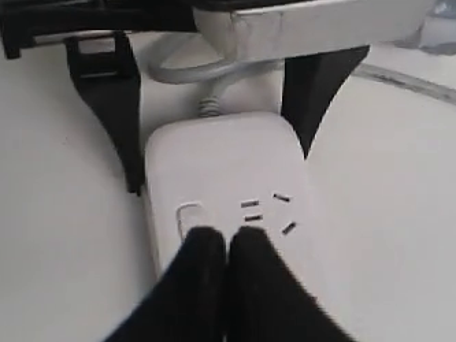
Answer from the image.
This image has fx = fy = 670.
1. fingertips—the power strip seen at (240,164) distance?
around 183 mm
